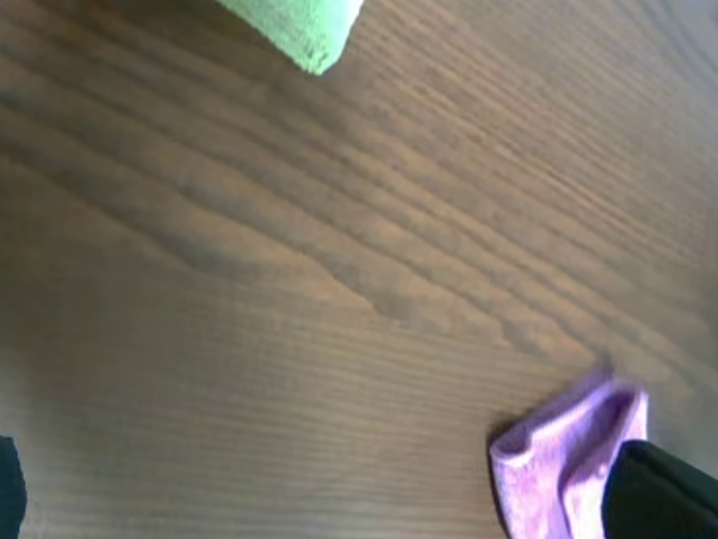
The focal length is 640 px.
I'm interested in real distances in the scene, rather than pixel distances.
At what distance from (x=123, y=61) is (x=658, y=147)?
0.318 m

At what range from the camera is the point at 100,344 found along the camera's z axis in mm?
193

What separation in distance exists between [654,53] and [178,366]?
0.330 m

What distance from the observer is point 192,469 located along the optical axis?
0.215 metres

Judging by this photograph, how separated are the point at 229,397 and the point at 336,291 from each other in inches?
2.28

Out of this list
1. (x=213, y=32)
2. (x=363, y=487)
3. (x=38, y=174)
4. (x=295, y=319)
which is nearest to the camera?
(x=38, y=174)

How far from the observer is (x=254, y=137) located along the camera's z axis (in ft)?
0.727

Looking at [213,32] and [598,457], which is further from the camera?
[598,457]

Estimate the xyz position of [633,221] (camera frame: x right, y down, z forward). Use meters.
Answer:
(0.155, -0.028, 0.374)

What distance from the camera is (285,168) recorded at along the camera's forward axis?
231 mm

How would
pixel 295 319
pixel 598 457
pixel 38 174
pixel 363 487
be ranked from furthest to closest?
pixel 598 457 → pixel 363 487 → pixel 295 319 → pixel 38 174

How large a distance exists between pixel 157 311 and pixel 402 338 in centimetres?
10.9

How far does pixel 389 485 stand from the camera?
27.1cm

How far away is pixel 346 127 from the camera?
24.6 cm

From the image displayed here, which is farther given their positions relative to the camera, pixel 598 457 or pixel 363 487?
pixel 598 457

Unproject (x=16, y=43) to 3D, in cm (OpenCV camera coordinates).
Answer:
(-9.9, -6.5, 17.2)

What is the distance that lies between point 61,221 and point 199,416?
0.263ft

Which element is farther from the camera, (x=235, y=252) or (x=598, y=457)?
(x=598, y=457)

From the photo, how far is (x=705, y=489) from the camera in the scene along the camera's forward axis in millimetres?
80

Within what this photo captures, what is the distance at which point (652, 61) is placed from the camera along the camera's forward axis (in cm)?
37.9

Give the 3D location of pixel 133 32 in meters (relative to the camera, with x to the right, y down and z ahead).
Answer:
(-0.072, -0.075, 0.193)

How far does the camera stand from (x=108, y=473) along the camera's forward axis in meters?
0.197

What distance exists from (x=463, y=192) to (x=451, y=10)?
8.0cm
